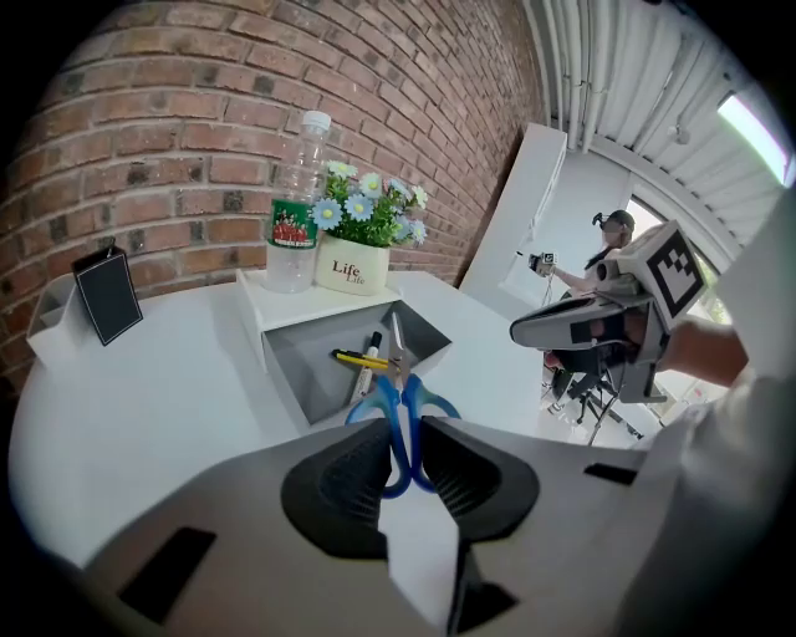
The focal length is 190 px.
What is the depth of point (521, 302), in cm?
111.1
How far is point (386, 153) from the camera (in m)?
0.426
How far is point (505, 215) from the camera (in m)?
1.023
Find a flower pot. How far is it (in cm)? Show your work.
Location: (355, 269)
Opposite edges: (346, 291), (356, 243)
Size in pixels = sqrt((356 - 346)^2 + (291 - 243)^2) = 49 px
True size: about 7.1 cm
Distance = focal length * true size / size in pixels = 190 * 7.1 / 49 = 27.5 cm
